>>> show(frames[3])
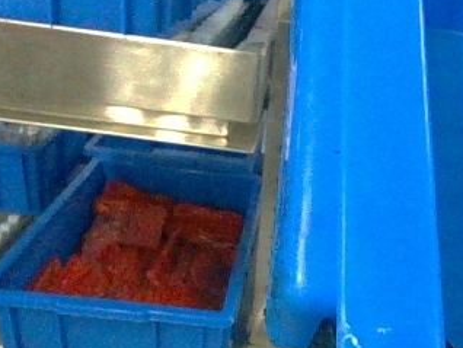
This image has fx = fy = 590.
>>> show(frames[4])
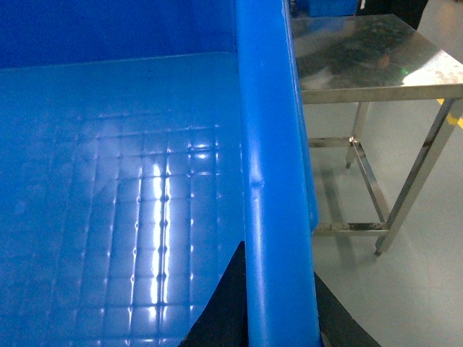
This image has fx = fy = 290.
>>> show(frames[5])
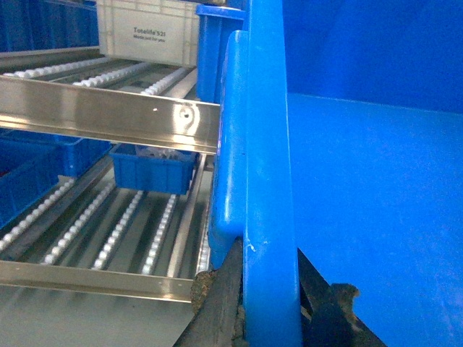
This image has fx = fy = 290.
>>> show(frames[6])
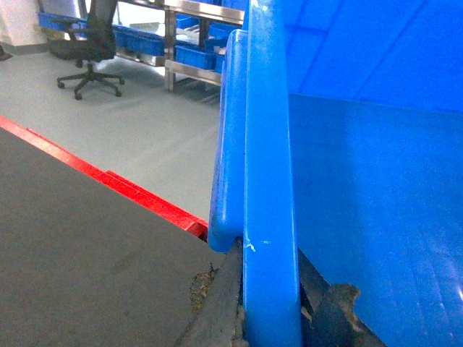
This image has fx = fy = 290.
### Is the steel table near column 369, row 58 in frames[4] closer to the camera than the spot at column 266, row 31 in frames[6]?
No

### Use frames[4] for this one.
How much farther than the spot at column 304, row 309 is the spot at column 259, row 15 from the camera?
1.1 in

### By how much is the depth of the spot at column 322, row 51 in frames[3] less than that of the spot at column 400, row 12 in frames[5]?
4.6 in

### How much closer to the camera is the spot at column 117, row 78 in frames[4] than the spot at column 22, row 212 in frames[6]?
7.1 in

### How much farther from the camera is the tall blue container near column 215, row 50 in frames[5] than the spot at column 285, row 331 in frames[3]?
17.9 in

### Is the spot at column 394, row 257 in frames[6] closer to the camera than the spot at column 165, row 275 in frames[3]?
Yes

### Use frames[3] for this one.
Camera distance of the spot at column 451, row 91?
11.2 in

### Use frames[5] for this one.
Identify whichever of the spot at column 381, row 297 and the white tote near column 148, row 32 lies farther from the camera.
The white tote near column 148, row 32

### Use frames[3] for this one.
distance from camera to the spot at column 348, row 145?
3.6 in

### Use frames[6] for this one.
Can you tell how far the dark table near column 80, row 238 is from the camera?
16.9 in

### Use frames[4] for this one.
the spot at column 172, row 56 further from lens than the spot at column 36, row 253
Yes

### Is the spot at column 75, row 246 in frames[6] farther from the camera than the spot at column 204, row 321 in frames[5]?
Yes

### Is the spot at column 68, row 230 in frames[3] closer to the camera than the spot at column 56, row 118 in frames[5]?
No

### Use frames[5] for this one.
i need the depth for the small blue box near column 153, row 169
43.4 in

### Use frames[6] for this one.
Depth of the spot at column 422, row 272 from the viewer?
9.8 in

